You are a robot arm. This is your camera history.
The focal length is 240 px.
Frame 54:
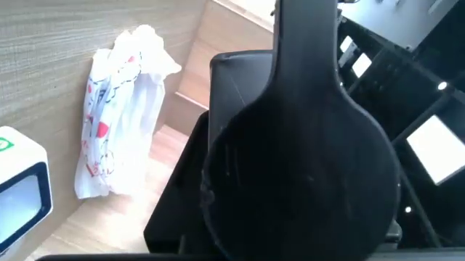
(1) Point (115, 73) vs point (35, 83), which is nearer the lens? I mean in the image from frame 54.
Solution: Point (35, 83)
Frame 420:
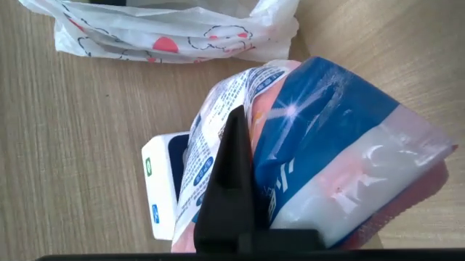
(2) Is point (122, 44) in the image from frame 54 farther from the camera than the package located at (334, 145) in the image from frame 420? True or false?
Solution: True
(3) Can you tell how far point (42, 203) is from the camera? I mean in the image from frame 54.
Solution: About 29.8 centimetres
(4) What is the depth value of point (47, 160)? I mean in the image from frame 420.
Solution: About 22.3 centimetres
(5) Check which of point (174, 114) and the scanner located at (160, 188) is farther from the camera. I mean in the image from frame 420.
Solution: Point (174, 114)
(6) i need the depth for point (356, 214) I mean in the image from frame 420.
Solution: About 6.1 centimetres
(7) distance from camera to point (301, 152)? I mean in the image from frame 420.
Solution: About 7.2 centimetres
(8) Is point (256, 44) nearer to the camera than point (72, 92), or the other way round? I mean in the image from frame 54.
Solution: Point (72, 92)
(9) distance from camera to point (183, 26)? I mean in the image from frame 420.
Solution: About 26.1 centimetres
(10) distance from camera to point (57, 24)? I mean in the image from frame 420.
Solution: About 25.1 centimetres
